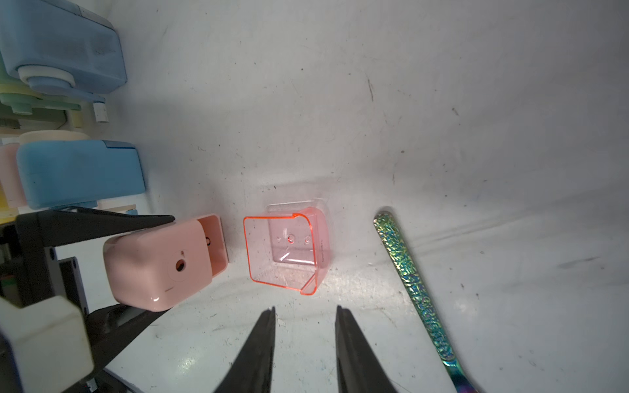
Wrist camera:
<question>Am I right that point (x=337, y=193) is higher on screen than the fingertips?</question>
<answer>Yes.</answer>
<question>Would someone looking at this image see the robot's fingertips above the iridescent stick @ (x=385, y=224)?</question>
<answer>No.</answer>
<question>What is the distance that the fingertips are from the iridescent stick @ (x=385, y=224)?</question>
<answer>Around 8.8 centimetres.</answer>
